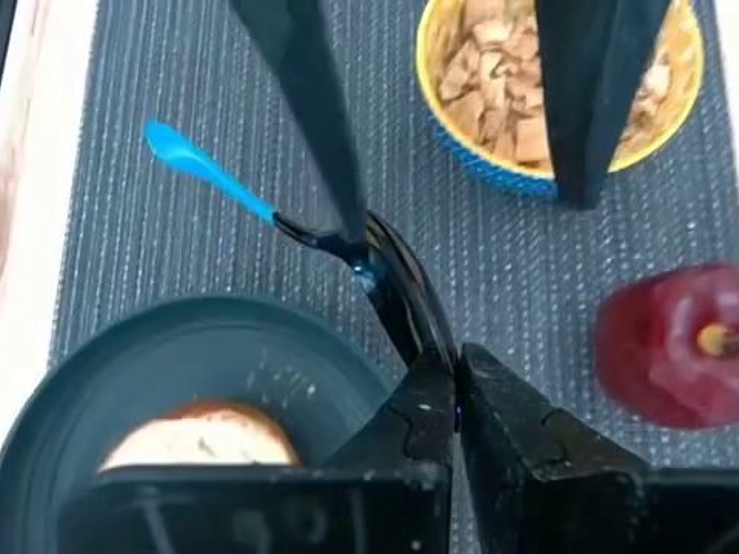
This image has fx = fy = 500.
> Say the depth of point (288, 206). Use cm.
27.1 cm.
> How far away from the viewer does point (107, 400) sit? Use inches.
9.6 in.
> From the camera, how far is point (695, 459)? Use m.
0.218 m.
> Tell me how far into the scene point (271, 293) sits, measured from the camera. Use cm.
26.2 cm.
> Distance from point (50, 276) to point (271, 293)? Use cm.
12.3 cm.
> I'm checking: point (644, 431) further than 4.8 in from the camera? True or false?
True.
